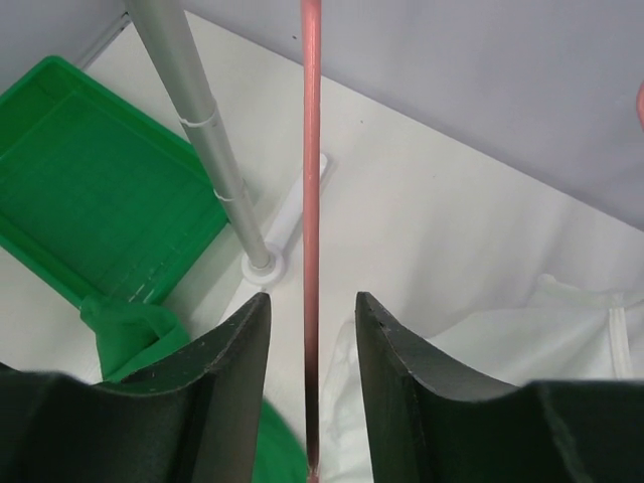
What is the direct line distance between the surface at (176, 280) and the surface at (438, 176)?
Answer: 40.1 centimeters.
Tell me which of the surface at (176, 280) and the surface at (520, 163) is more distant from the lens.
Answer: The surface at (520, 163).
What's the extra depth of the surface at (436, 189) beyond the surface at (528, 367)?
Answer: 29.8 centimeters.
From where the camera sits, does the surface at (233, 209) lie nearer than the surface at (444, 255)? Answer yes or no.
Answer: Yes.
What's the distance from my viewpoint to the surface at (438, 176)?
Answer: 59.0 centimeters.
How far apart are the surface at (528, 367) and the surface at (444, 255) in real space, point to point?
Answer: 27.8 centimeters.
